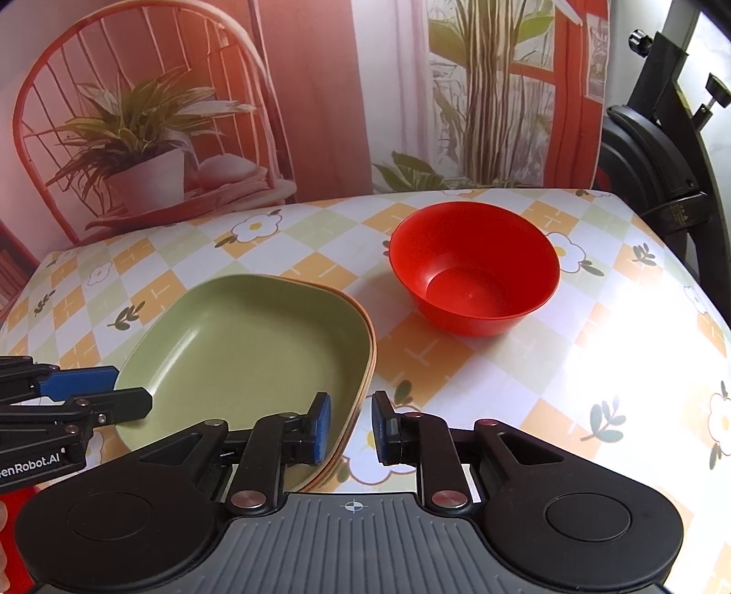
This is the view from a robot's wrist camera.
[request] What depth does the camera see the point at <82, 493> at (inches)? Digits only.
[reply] 2
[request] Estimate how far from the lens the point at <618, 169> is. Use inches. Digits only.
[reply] 18
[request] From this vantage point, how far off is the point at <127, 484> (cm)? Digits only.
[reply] 5
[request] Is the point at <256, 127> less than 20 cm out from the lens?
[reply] no
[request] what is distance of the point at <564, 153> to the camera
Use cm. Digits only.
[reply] 42
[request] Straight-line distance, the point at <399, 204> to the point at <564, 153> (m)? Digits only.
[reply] 0.34
